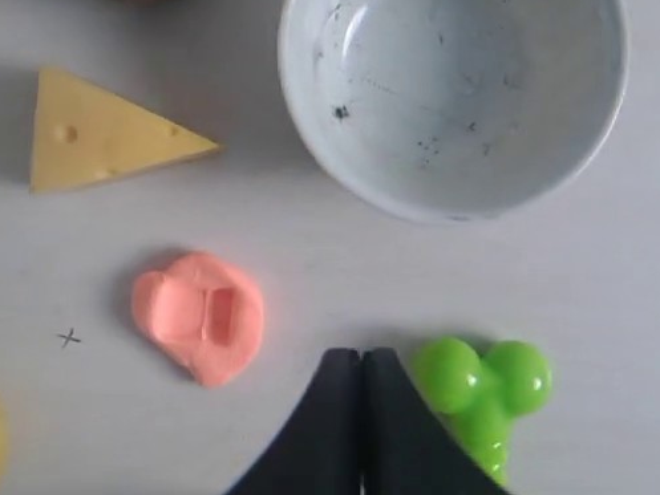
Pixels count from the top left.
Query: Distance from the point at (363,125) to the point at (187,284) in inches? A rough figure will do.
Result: 4 inches
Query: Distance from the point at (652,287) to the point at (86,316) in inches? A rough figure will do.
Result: 10 inches
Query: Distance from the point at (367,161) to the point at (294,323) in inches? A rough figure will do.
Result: 3 inches
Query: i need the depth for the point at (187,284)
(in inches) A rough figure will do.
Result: 11 inches
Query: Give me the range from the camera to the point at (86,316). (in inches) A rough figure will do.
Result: 12 inches
